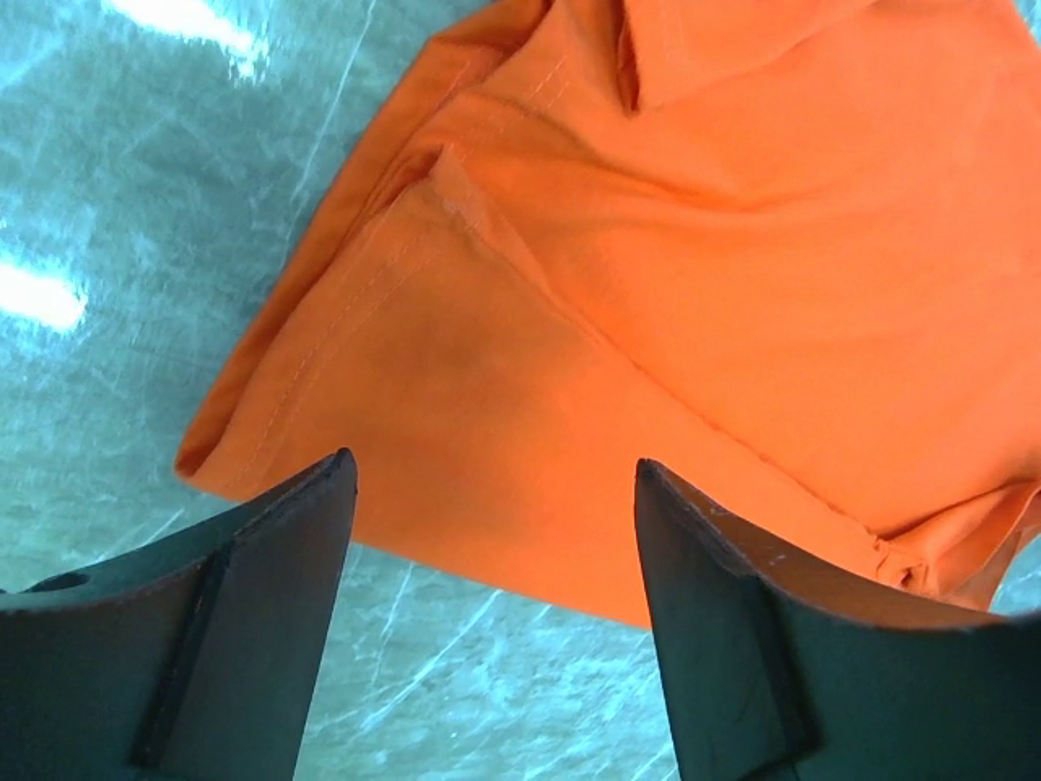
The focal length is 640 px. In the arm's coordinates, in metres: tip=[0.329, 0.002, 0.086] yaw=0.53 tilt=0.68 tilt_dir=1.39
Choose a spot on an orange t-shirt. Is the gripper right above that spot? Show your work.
Orange t-shirt: pixel (721, 239)
Spot straight below the gripper: (397, 372)
Error right in the image ≈ 0.131 m
Error up in the image ≈ 0.036 m
Image right, in the arm's axes = (cos(yaw), sin(yaw)) = (cos(0.53), sin(0.53)) = (0.863, 0.506)
Image up, in the arm's axes = (-sin(yaw), cos(yaw)) = (-0.506, 0.863)
Move = error right * image right + error up * image up = 0.131 * (0.863, 0.506) + 0.036 * (-0.506, 0.863) = (0.095, 0.097) m
Target = tip + move = (0.329, 0.002) + (0.095, 0.097) = (0.424, 0.099) m
Distance to move = sqrt(0.095^2 + 0.097^2) = 0.136 m
Lined up (within 0.02 m)? 0.136 >= 0.02, so no
